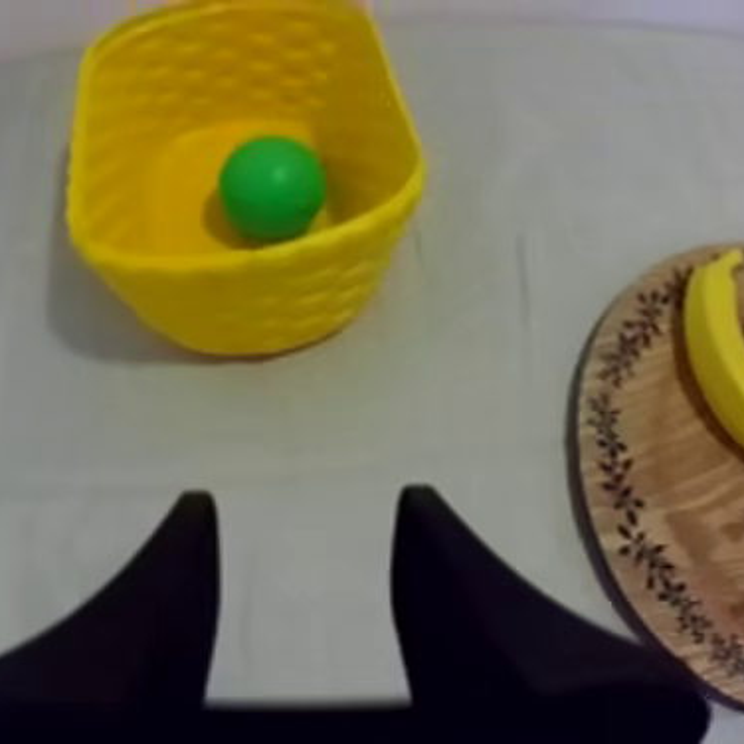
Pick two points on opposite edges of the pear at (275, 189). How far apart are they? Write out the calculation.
Physical span ≈ 6.6 cm
Edge pixels: (220, 189), (325, 189)
Span in the image = 325 - 220 = 105 px
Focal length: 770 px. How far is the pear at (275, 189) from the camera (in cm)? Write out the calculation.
Distance = focal length · physical span / span in the image = 770 · 6.6 / 105 = 48.4 cm
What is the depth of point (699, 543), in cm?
38.9
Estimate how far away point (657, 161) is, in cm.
54.3
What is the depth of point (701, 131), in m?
0.56
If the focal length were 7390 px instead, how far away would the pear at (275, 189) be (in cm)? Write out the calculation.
Distance = focal length · physical span / span in the image = 7390 · 6.6 / 105 = 464.5 cm
